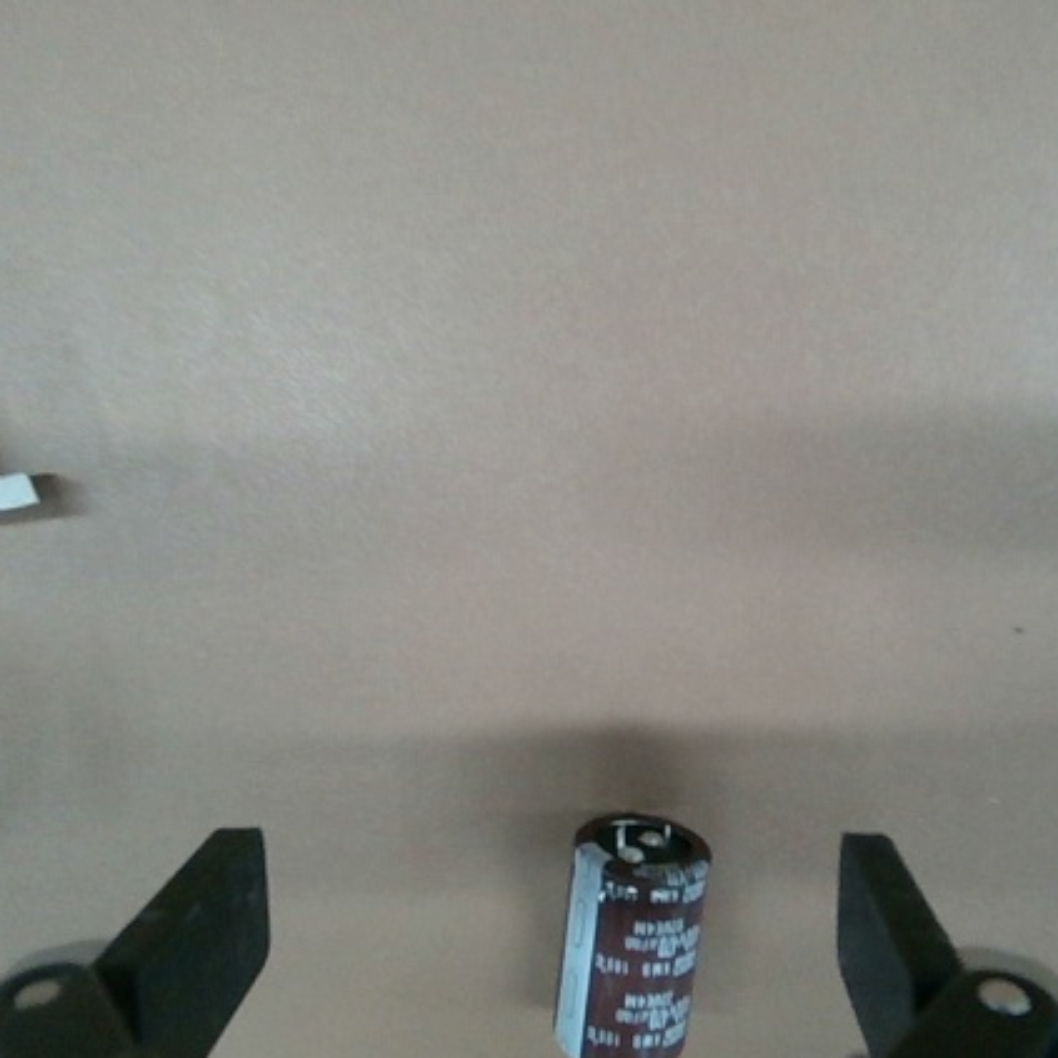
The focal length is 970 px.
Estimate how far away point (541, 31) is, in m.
0.211
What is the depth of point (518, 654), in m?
0.226
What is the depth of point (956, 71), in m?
0.206
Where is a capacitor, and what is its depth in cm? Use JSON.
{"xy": [641, 869], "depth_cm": 20.4}
